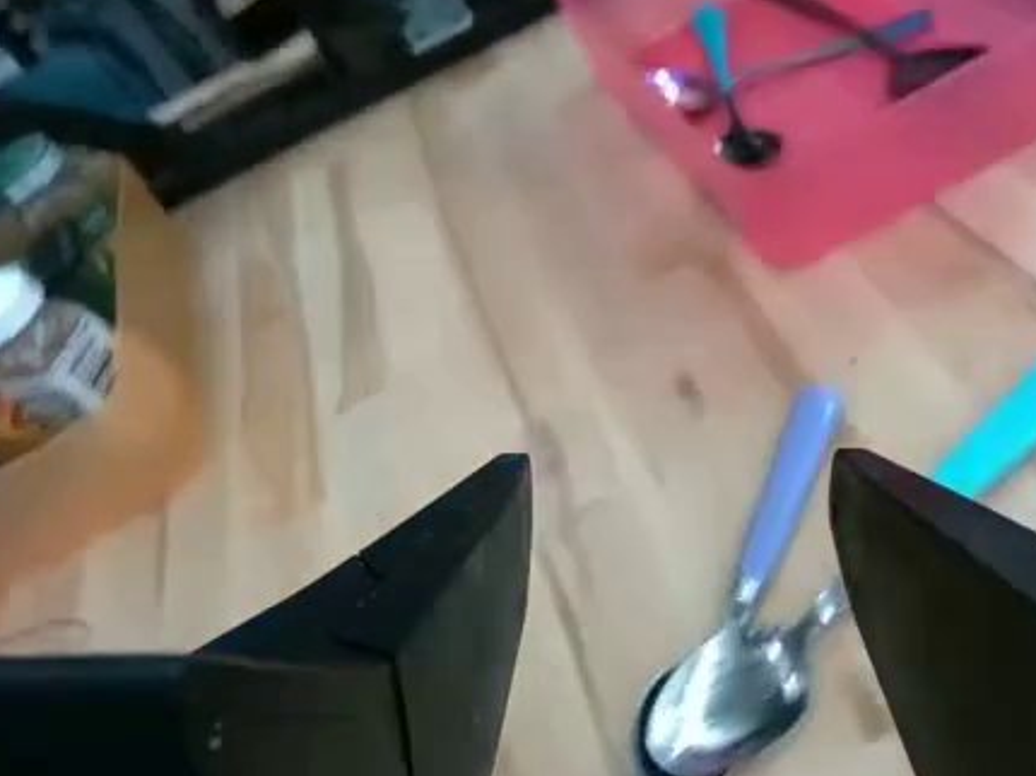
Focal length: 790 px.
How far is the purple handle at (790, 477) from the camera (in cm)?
31.2
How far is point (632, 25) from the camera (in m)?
0.515
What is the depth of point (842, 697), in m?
0.257
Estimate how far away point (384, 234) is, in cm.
48.7
